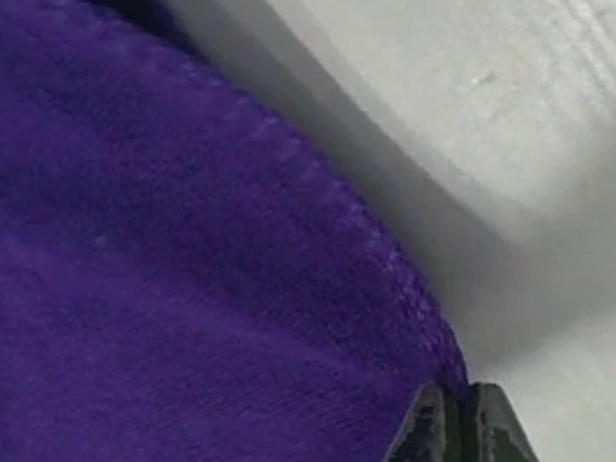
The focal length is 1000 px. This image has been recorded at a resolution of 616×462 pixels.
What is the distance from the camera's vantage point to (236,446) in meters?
0.195

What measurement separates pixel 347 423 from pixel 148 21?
7.4 centimetres

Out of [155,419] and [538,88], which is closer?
[538,88]

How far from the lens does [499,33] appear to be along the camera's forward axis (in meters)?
0.128

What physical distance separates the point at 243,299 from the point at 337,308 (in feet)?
0.060

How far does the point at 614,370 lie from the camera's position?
14.7 cm

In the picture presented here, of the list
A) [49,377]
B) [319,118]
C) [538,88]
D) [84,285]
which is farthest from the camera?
[49,377]

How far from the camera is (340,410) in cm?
17.3

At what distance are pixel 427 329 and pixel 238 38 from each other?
0.170 feet

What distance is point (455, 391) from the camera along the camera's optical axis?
0.149 m

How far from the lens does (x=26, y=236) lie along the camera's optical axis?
0.194 metres

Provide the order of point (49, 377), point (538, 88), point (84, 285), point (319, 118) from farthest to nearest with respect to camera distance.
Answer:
point (49, 377), point (84, 285), point (319, 118), point (538, 88)

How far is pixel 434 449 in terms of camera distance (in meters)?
0.111

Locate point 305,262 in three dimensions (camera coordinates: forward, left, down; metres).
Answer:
(0.159, 0.000, 0.005)

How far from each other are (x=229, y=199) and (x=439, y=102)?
0.039m

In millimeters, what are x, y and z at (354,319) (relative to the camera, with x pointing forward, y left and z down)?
(160, -8, 14)

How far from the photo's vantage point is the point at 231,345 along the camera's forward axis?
0.589 feet

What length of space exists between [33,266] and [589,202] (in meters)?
0.111

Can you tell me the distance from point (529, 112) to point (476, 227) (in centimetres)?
2.2

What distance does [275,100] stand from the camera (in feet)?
0.505

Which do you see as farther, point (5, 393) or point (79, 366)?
point (5, 393)

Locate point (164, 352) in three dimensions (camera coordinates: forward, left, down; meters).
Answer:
(0.191, 0.026, 0.023)

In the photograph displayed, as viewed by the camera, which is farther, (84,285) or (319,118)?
(84,285)
